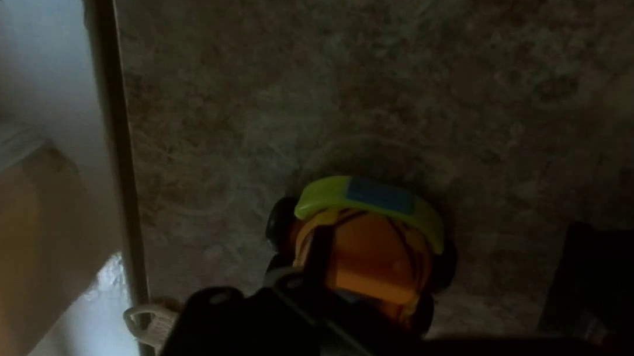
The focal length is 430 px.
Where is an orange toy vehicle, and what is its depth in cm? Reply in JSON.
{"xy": [394, 256], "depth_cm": 18.1}
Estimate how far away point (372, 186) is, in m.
0.200
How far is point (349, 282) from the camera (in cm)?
17.7
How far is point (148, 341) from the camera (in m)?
0.320
